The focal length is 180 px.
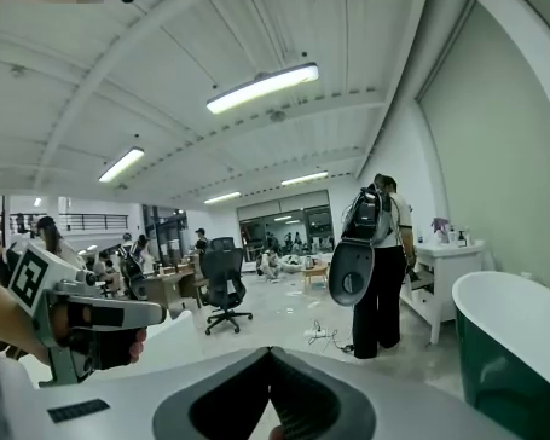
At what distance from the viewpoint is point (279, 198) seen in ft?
15.813

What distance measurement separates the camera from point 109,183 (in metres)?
3.210

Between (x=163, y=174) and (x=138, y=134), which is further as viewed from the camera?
(x=163, y=174)

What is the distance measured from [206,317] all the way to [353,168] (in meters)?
4.692

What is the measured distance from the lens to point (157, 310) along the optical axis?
161 mm

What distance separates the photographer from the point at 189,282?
2957 millimetres

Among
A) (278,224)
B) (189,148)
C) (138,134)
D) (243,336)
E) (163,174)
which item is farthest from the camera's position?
(278,224)

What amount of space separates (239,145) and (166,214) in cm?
319.3

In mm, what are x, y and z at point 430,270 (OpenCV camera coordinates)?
(1285, 350, 1188)

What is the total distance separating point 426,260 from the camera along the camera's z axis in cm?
123.4

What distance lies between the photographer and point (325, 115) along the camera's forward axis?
2781mm

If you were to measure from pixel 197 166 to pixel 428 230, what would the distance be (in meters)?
4.134

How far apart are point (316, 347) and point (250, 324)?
993mm

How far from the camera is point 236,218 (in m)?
4.839

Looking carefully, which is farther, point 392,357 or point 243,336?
point 243,336

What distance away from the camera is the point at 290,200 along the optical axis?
478.8 cm

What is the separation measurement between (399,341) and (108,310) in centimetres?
186.8

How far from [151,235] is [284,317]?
4728 mm

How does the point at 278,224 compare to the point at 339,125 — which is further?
the point at 278,224

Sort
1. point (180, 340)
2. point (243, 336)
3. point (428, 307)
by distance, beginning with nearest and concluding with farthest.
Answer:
1. point (180, 340)
2. point (428, 307)
3. point (243, 336)

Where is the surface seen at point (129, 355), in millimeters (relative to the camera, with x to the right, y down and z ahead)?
(-182, 157, 146)

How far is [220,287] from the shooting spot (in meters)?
1.954

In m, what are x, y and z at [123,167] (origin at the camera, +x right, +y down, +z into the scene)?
(-2.302, -0.916, 2.371)
